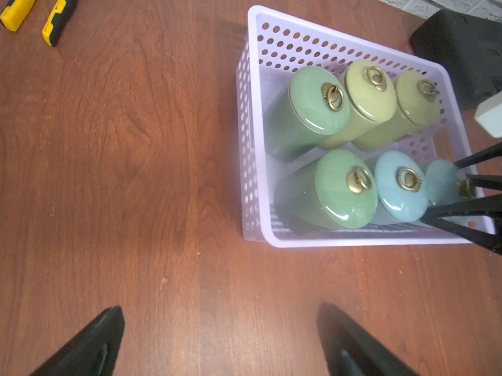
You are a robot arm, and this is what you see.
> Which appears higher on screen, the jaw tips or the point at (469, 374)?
the jaw tips
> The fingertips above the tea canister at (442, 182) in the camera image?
no
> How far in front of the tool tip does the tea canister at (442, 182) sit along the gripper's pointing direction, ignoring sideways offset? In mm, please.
167
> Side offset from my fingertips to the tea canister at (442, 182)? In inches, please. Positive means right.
10.3
